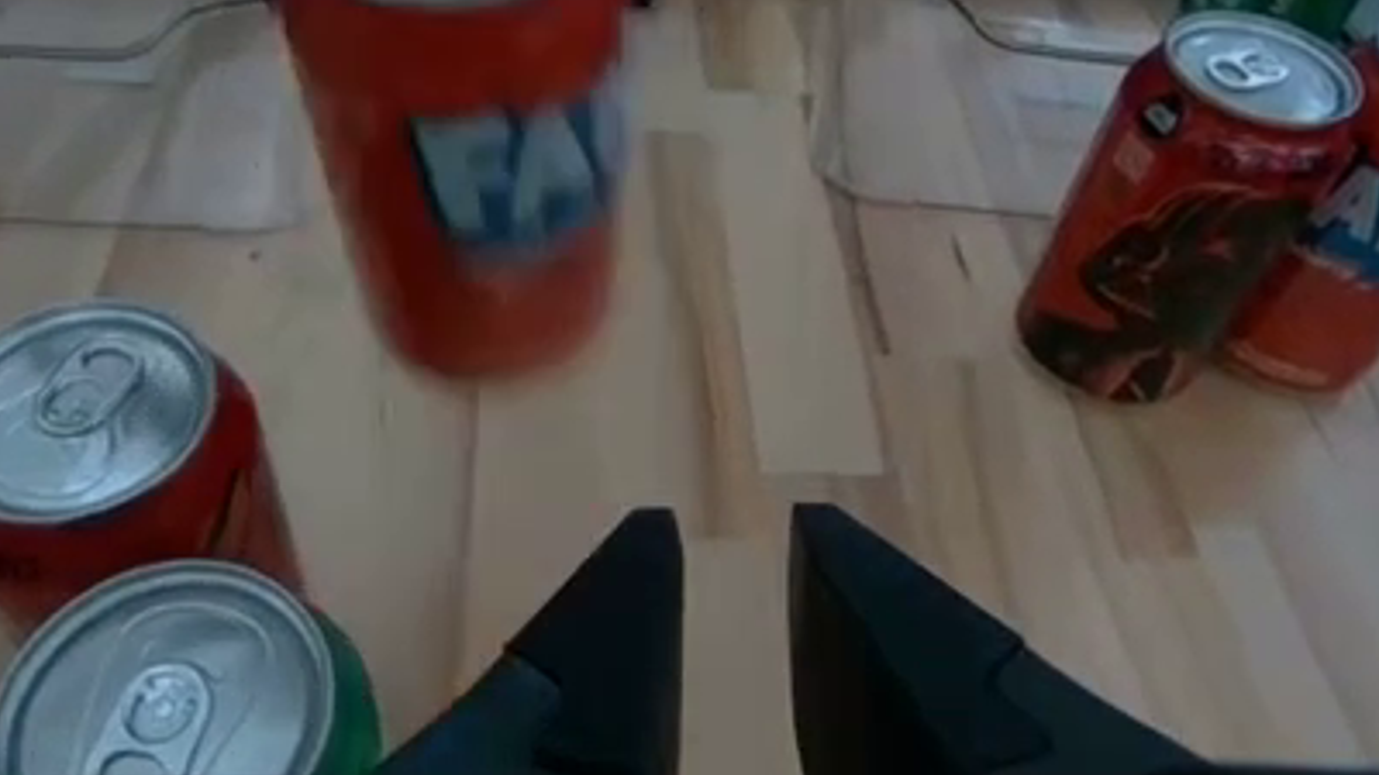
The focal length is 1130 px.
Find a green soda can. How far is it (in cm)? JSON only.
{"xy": [187, 683], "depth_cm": 18.2}
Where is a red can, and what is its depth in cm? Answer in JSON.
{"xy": [94, 452], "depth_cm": 21.2}
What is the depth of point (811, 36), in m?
0.54
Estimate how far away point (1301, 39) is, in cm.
33.1
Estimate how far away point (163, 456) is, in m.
0.21
